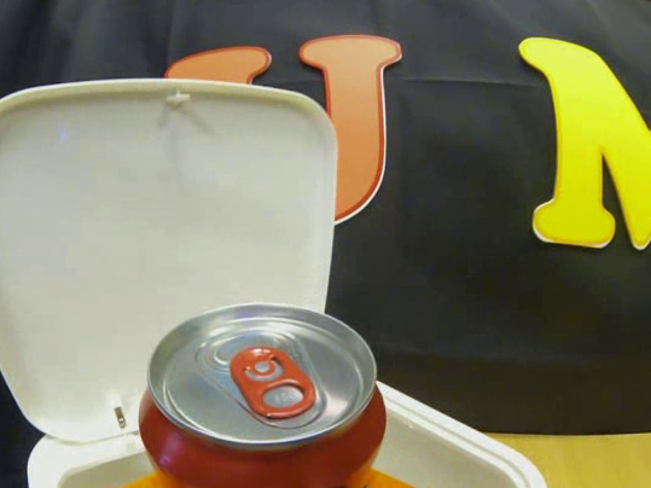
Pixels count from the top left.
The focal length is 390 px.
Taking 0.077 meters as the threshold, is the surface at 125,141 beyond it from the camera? yes
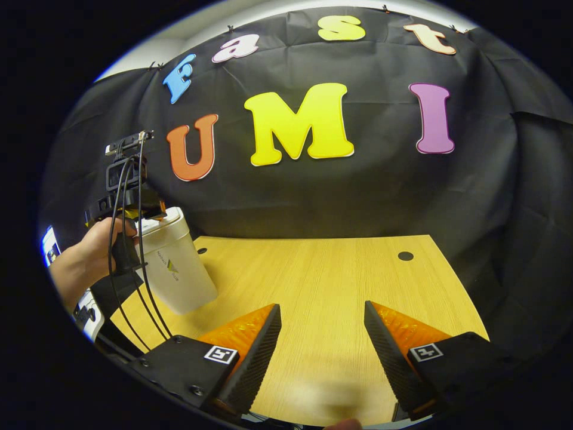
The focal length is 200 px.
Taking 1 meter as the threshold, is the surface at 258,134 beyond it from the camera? no
